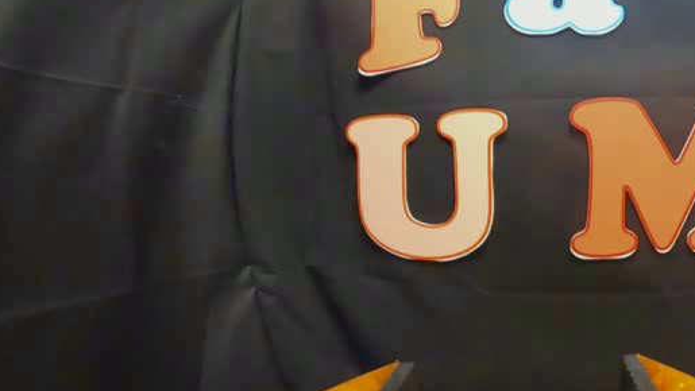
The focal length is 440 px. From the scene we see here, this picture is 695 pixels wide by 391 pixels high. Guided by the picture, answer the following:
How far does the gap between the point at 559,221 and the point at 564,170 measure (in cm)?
10.1

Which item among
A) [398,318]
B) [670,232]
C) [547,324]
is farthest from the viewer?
[398,318]

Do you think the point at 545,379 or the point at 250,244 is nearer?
the point at 545,379

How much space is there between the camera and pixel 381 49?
2.832ft

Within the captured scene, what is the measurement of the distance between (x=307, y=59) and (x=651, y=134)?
75.4 centimetres

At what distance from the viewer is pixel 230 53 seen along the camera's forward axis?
0.99 meters

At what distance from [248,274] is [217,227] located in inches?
5.15

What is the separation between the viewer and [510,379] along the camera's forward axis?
704 mm

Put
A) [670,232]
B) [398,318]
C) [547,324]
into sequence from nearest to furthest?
[670,232] → [547,324] → [398,318]

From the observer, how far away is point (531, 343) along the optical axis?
26.77 inches

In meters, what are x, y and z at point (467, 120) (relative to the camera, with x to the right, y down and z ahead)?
(0.214, -0.155, 0.748)

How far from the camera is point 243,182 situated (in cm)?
94.8

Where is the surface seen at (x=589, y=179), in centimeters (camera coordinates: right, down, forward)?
(39.2, -2.7, 62.5)

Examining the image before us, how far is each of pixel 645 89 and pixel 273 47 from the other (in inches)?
32.46

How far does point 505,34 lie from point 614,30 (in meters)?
0.21

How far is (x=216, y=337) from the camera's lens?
811mm

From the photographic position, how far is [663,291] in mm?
546

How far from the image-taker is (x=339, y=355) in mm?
904

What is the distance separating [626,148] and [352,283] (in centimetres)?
60.7

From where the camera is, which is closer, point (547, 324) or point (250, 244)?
point (547, 324)

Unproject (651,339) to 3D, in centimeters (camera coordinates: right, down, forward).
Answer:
(48.0, 29.3, 55.4)

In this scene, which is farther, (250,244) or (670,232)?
(250,244)

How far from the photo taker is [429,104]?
79.6cm
